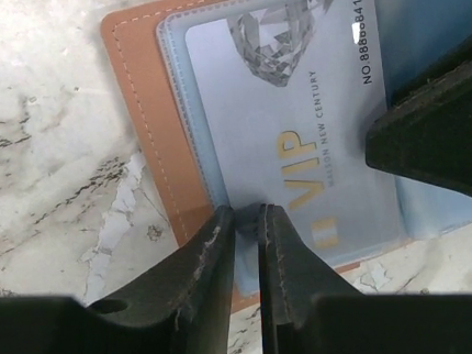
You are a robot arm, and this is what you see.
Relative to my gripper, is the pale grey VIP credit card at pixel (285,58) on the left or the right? right
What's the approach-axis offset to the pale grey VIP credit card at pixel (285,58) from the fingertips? 2.7 cm
